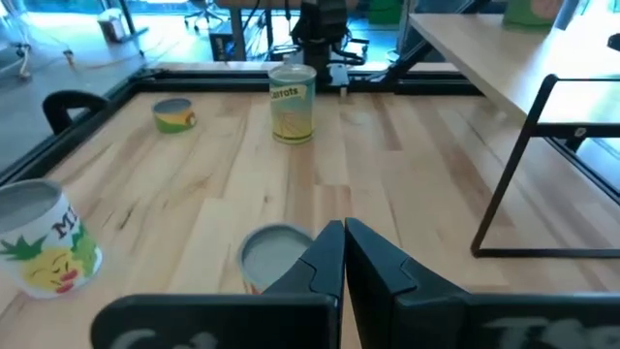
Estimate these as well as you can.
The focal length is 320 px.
**To get the yellow-green can located at 292,77 sliding away from the pineapple can located at 50,251, which side of it do I hit, right or left, camera view? Return JSON.**
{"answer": "left"}

**To stack the yellow-green can located at 292,77 on top of the pineapple can located at 50,251, which way across the picture must the yellow-green can located at 292,77 be moved, right or left? Return JSON.**
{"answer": "left"}

**If the two objects were actually the same size, which would look smaller in the image, the yellow-green can located at 292,77 or the pineapple can located at 50,251? Return JSON.**
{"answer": "the yellow-green can"}

**A robot reported the yellow-green can located at 292,77 as the less distant object compared with the pineapple can located at 50,251. Was that report accurate? Return JSON.**
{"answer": "no"}

